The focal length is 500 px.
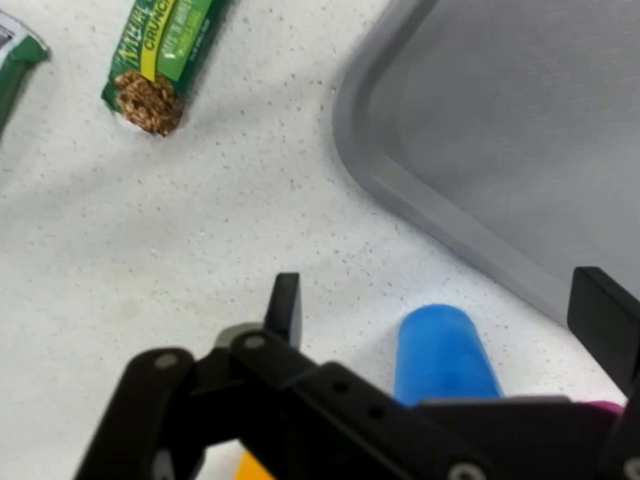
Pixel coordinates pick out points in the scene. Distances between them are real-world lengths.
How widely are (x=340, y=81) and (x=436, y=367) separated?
0.178 meters

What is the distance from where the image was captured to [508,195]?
0.310 m

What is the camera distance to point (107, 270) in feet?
1.225

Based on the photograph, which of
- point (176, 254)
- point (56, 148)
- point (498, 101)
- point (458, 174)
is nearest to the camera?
point (498, 101)

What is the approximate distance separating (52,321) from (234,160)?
0.211 m

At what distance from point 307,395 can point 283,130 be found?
0.776 ft

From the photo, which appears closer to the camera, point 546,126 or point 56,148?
point 546,126

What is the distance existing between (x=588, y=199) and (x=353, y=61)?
0.170 meters

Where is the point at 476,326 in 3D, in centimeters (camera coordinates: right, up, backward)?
(11.6, -6.4, -36.8)

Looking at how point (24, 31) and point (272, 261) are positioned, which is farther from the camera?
point (272, 261)

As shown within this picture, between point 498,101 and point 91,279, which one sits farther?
point 91,279

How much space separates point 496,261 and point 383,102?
4.91 inches

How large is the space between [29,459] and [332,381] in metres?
0.529

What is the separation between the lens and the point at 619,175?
11.65 inches

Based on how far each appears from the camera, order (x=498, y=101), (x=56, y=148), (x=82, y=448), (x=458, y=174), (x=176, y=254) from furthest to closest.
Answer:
(x=82, y=448), (x=176, y=254), (x=56, y=148), (x=458, y=174), (x=498, y=101)

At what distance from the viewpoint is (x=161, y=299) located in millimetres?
383

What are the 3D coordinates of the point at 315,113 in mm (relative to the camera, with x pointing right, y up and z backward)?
(-3, 75, -298)

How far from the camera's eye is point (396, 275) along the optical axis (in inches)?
13.86

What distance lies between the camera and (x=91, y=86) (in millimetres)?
304

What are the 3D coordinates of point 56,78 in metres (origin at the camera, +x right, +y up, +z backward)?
(-0.156, 0.096, -0.303)

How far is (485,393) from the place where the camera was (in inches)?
11.11

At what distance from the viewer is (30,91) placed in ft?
1.013

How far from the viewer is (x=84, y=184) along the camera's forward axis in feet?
1.111
